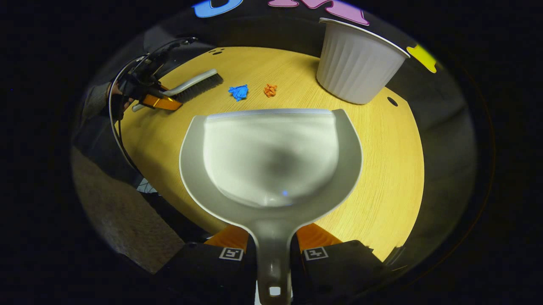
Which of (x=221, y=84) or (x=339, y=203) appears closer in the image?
(x=339, y=203)

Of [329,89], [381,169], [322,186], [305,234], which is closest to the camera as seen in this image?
[305,234]

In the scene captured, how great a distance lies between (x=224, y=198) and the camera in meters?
0.147

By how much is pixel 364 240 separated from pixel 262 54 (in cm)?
71.9

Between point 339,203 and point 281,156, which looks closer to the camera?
point 339,203

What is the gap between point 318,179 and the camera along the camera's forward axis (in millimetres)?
154

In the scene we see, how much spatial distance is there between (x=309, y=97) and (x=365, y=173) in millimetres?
231

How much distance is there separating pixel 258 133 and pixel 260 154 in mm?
33

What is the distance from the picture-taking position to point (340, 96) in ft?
0.934

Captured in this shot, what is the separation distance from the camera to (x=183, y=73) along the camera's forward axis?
0.352m

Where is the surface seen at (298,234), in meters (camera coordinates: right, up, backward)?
(0.022, -0.075, -0.094)

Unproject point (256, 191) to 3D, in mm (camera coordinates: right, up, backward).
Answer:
(-19, -48, -158)

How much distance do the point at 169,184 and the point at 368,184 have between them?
0.382 m

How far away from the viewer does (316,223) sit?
0.608 ft

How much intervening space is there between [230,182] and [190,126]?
10.1 centimetres

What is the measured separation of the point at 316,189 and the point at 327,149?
5.9 cm

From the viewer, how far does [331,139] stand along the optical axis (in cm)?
16.7

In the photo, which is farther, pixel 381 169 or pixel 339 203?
pixel 381 169

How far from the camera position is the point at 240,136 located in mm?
176

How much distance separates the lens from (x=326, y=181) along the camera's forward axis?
15.1cm

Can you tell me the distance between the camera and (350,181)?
0.393ft

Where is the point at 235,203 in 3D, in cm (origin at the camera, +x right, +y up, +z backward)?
(-4.3, -6.3, -14.5)

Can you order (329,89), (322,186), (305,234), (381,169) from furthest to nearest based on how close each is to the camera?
1. (329,89)
2. (381,169)
3. (322,186)
4. (305,234)
